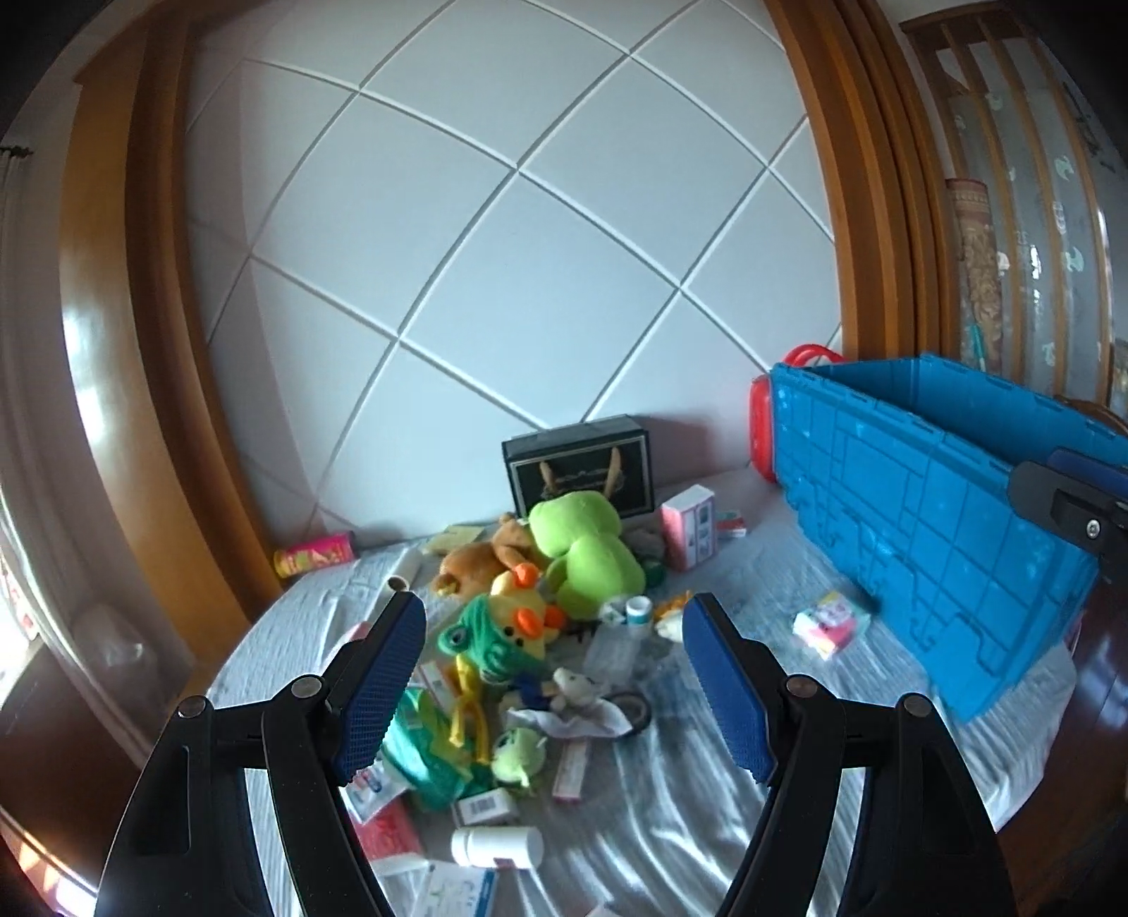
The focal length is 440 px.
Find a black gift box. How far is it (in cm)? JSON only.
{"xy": [573, 453], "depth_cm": 81.0}
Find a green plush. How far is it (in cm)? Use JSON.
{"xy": [577, 527], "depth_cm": 63.4}
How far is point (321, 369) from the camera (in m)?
0.80
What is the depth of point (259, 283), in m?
0.70
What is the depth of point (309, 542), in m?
0.88
